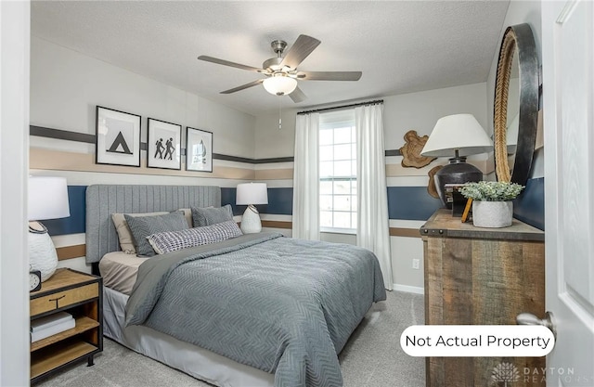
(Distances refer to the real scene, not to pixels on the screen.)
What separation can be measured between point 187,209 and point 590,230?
3.44 meters

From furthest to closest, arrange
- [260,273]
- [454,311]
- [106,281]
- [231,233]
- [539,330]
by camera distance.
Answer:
[231,233], [106,281], [260,273], [454,311], [539,330]

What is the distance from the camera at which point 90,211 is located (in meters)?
2.62

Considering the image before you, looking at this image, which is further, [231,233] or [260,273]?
[231,233]

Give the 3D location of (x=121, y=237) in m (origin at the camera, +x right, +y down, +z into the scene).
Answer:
(-1.64, 0.41, 2.72)

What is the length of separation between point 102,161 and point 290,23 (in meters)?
2.14

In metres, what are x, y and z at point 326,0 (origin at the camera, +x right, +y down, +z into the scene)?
(0.19, -1.29, 1.94)

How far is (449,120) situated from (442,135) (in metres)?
0.11

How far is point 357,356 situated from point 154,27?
2971 millimetres

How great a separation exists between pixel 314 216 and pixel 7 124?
3755mm

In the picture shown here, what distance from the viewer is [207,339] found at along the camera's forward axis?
1.79 metres

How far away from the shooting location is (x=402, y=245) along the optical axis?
12.3 feet

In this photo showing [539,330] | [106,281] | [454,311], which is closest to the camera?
[539,330]

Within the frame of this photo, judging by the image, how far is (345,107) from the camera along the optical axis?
159 inches

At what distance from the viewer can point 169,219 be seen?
291 cm

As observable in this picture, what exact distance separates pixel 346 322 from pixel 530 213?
1.28m

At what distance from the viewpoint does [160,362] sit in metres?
2.14

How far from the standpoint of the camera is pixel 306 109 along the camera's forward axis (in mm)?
4340

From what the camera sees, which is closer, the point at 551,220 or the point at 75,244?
the point at 551,220

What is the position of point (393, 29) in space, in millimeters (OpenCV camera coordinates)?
(751, -1284, 2277)

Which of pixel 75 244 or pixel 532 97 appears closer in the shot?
pixel 532 97

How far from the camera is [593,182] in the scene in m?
0.51

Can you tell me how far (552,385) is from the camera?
28.0 inches
